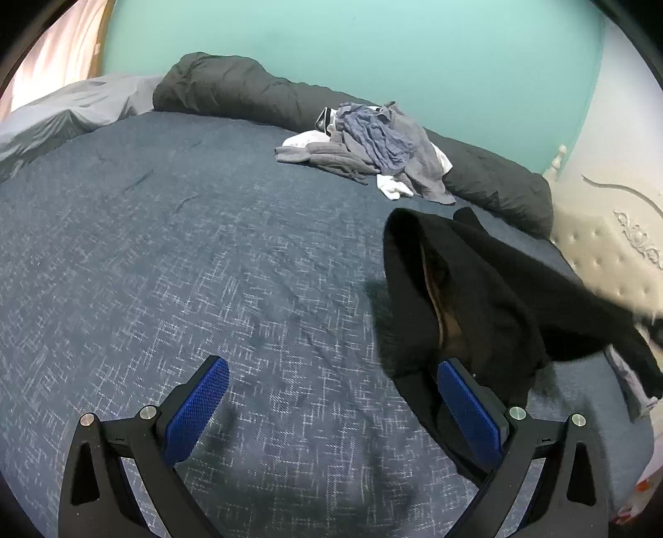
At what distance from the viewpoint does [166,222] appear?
0.835ft

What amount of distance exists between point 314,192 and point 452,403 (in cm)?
42.1

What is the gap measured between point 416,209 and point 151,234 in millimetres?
548

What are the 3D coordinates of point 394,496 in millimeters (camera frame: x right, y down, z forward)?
(46, 159, 136)

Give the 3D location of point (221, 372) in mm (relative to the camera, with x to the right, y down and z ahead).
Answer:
(-49, 40, 101)

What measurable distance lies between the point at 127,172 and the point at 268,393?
1.415 ft

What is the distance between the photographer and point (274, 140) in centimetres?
62.7

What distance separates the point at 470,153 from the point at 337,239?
35.24 inches

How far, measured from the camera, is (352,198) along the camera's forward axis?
47.3 cm

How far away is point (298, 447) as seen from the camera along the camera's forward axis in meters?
0.150

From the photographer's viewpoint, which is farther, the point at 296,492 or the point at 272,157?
the point at 272,157

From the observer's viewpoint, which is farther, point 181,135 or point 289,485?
point 181,135

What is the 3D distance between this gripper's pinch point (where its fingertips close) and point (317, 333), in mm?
95

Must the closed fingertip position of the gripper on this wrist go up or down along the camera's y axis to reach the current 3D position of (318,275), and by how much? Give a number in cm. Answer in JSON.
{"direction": "up", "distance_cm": 4.2}

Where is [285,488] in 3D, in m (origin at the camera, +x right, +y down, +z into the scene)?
(-0.031, 0.134, 0.124)

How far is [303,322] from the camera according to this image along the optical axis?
8.92 inches

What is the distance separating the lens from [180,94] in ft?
1.933

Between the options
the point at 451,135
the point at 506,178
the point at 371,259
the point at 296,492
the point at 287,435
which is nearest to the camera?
the point at 296,492

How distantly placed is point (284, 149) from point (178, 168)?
26.9 centimetres

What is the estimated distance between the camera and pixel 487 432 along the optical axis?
0.195ft

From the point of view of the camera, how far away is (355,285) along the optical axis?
0.286 m

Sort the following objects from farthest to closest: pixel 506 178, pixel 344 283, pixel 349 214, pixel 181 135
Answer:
pixel 506 178, pixel 181 135, pixel 349 214, pixel 344 283

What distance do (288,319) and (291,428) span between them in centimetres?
9.6

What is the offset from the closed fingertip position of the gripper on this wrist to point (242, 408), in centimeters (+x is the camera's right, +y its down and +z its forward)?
(-6.3, 5.4, 2.4)

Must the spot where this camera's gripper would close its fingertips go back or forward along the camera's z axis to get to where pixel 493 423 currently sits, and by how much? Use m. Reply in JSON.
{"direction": "back", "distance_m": 0.072}

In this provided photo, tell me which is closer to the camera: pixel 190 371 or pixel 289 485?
pixel 289 485

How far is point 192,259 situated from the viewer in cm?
22.8
